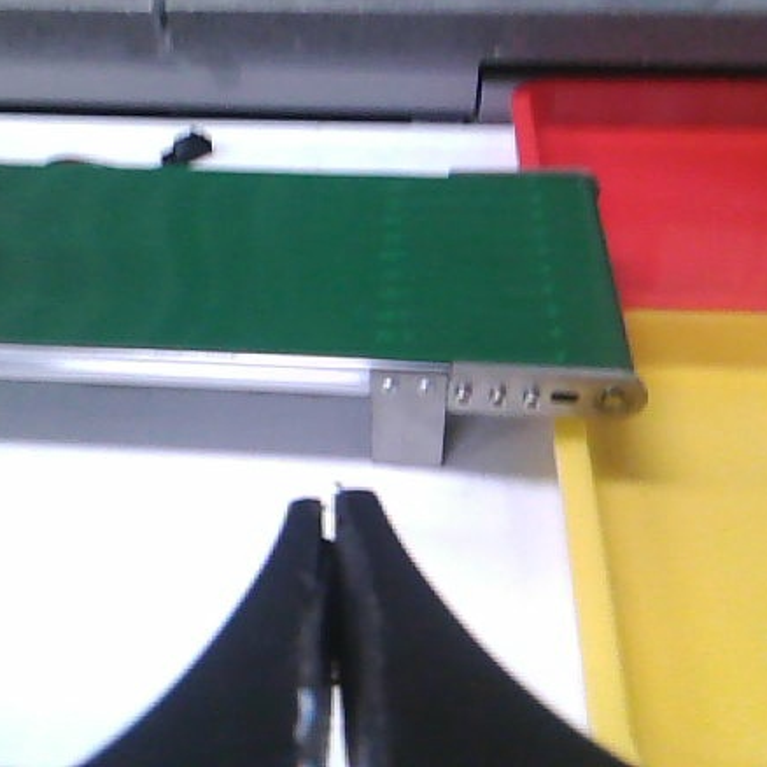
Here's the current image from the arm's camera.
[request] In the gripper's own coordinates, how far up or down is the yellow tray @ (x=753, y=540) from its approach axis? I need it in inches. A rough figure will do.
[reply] 6 down
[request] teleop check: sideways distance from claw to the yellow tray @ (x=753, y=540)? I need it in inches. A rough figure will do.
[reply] 7 right
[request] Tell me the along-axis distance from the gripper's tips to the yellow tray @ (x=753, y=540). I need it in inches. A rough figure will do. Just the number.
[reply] 9
